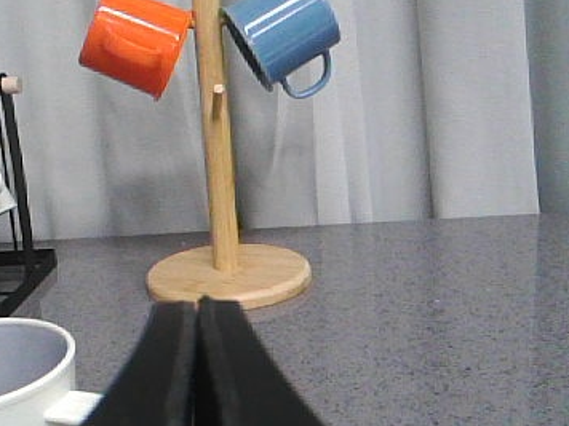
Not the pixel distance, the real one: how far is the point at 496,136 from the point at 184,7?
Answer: 32.0 cm.
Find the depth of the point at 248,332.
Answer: 10.2 cm.
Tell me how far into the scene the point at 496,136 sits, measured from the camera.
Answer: 76.6 cm.
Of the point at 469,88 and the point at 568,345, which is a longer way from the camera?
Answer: The point at 469,88.
